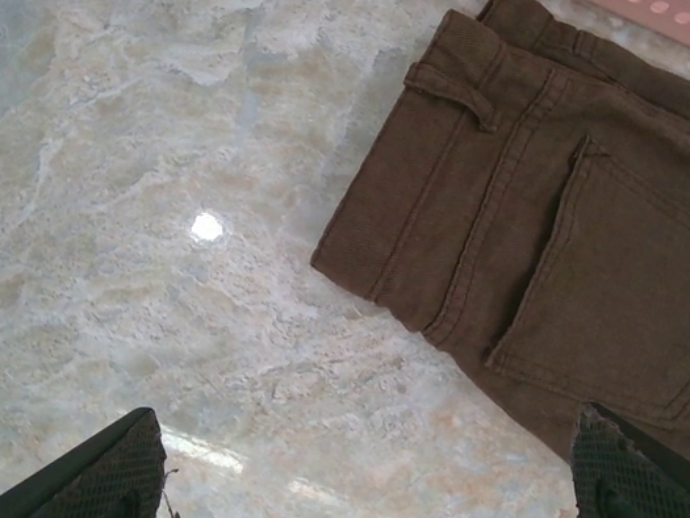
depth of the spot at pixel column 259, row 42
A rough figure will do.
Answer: 28 cm.
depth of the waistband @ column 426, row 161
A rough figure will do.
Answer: 24 cm.
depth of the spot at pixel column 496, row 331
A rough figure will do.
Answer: 25 cm.
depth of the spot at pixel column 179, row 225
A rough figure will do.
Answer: 27 cm.
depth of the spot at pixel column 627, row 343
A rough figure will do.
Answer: 26 cm.
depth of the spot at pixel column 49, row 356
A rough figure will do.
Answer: 26 cm.
